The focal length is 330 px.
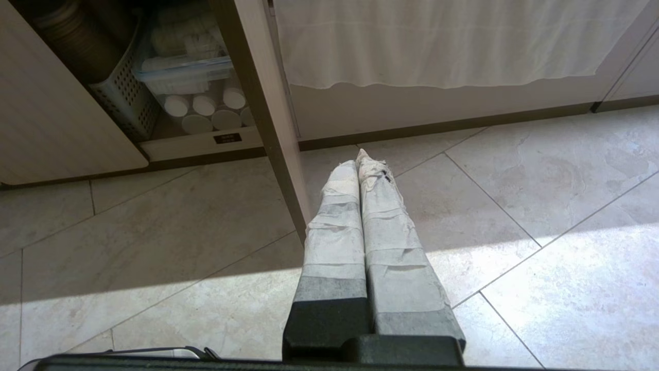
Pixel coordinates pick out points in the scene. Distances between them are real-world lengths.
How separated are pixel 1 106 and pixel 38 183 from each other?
1.176 feet

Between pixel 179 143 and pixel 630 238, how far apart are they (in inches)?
44.94

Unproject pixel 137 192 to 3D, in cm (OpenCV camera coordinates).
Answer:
(-56.2, 1.7, 95.5)

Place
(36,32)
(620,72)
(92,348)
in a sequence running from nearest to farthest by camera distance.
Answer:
(36,32), (92,348), (620,72)

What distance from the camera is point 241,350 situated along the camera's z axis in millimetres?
684

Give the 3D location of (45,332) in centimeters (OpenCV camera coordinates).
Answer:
(-65.0, 33.2, 74.5)

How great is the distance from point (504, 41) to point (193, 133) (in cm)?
81.0

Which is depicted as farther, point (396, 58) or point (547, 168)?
point (547, 168)

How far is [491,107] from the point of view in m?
0.911

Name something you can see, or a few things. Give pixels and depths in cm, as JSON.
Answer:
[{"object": "perforated basket", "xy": [124, 97], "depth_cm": 84.5}, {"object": "white cloth", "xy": [452, 40], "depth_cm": 71.1}]

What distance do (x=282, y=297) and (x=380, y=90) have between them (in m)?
0.544

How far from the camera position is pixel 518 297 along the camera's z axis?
2.283 feet

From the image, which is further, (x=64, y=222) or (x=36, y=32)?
(x=64, y=222)

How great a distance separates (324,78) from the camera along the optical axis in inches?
29.78

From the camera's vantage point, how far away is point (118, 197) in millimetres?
949

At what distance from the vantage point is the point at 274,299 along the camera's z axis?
2.424ft

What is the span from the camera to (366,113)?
0.883 meters

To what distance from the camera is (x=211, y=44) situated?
0.824m
